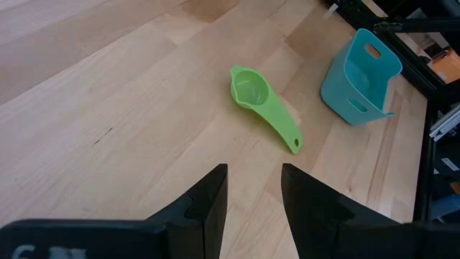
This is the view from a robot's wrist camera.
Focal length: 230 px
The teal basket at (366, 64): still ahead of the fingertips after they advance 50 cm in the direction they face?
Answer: No
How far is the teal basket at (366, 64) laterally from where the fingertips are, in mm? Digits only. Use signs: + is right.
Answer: +239
